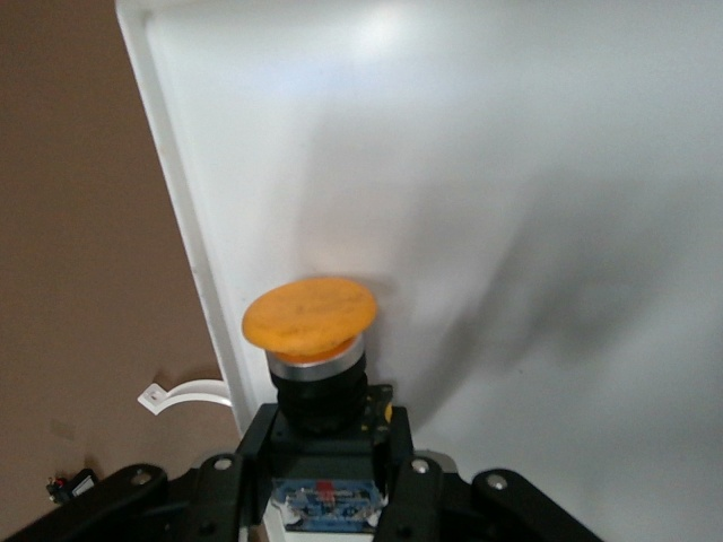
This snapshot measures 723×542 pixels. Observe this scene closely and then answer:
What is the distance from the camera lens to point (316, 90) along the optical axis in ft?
0.435

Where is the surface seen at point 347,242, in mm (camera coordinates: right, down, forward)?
(-6, -10, 150)

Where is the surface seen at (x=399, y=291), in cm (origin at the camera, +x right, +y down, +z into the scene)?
(1.2, 0.7, 15.4)

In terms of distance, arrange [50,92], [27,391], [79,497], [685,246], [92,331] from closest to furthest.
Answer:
[79,497] < [685,246] < [50,92] < [92,331] < [27,391]

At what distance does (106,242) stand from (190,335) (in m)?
0.112

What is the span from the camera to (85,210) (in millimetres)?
383

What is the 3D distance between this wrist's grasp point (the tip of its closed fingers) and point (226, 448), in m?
0.345

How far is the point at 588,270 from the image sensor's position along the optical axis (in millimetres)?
140

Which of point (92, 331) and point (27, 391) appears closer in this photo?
point (92, 331)

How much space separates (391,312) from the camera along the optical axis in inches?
6.22

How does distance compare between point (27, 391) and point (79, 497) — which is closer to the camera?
point (79, 497)

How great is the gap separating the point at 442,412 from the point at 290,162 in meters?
0.110

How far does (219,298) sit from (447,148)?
0.328 feet

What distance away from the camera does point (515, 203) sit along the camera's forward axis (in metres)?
0.135

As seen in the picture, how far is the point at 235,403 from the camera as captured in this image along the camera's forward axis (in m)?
0.182

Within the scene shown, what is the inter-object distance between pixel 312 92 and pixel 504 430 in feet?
0.463

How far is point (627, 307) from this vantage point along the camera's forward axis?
0.466ft

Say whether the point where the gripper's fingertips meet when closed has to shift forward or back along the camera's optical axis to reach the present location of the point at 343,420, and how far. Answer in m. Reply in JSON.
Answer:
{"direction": "back", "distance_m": 0.031}

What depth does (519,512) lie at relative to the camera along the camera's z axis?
0.317 ft

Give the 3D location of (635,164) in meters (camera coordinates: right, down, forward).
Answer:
(0.078, -0.031, 0.125)

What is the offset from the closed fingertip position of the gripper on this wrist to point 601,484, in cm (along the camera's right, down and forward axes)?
(10.5, 2.4, 0.8)

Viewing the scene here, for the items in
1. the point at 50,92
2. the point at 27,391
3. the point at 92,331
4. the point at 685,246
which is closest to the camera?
the point at 685,246

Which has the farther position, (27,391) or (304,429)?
(27,391)

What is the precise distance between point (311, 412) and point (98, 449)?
484 millimetres

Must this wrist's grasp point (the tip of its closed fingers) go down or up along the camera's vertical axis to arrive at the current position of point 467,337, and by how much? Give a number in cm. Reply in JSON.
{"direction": "up", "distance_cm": 3.7}

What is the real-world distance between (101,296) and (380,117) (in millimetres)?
386

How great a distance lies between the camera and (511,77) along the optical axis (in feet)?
0.400
